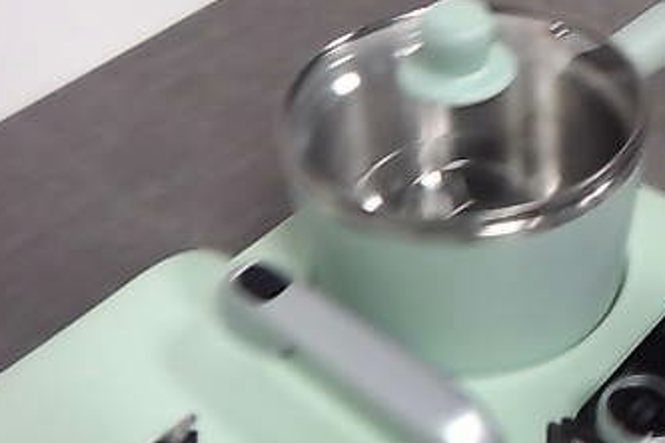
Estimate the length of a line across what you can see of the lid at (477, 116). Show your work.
True size ~ 15.6 cm
Endpoints: (284, 116), (644, 116)
Apparent size = 644 - 284 = 360 px
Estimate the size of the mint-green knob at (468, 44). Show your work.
True size ~ 4.2 cm
Endpoints: (441, 102), (487, 6)
Apparent size = sqrt((487 - 441)**2 + (102 - 6)**2) = 106 px
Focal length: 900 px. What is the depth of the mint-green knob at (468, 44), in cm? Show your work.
Depth = focal length * true size / apparent size = 900 * 4.2 / 106 = 35.7 cm
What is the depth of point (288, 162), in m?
0.388
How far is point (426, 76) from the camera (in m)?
0.378
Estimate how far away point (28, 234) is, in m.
0.589
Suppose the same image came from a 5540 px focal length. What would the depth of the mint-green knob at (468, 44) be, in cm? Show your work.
Depth = focal length * true size / apparent size = 5540 * 4.2 / 106 = 219.5 cm
